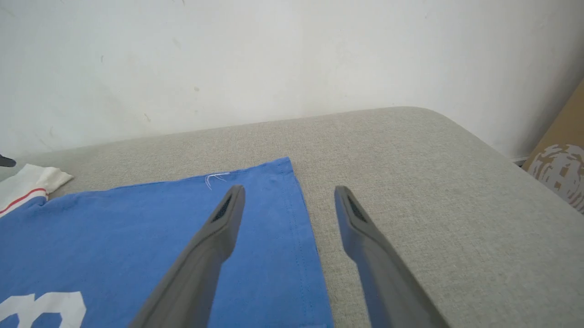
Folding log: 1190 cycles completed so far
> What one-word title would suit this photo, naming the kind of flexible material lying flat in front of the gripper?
Cloth
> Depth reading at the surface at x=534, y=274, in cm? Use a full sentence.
The depth of the surface at x=534, y=274 is 16.5 centimeters.
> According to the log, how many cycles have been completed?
1190 cycles
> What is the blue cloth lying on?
The blue cloth is lying on a speckled grey-beige surface.
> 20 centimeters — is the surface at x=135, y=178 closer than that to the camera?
nope
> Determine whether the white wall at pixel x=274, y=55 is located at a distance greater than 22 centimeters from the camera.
yep
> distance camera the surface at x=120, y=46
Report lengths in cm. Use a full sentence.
From the viewpoint of this photo, the surface at x=120, y=46 is 40.3 centimeters away.
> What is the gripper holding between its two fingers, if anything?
Nothing, it's empty
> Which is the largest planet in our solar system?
Jupiter is the largest planet in our solar system.
